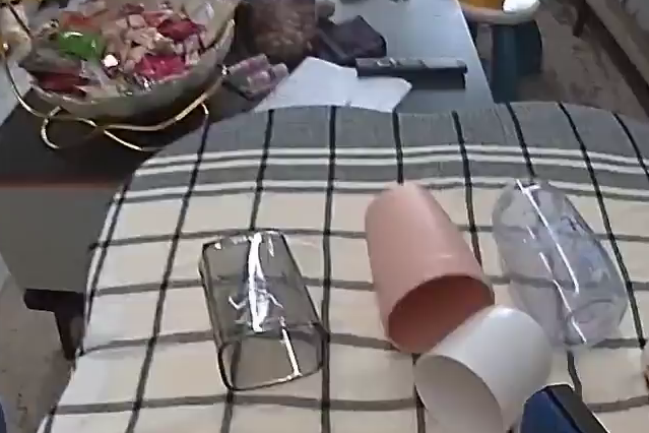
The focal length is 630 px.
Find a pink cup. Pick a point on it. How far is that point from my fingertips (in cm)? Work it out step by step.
Where the fingertips would meet: pixel (261, 376), depth ≈ 13.1 cm
Pink cup: pixel (419, 254), depth ≈ 38.2 cm
Ahead = object depth − fingertip depth = 38.2 − 13.1 = 25.1 cm
Right of the fingertips ≈ 9.9 cm
Down from the fingertips ≈ -0.9 cm
Distance = √(ahead² + right² + down²) = √(25.1² + 9.9² + (-0.9)²) = 27.0 cm
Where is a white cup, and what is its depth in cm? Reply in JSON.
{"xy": [475, 360], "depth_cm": 32.1}
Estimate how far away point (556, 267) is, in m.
0.372
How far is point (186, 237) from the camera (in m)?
0.511
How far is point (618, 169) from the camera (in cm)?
52.2
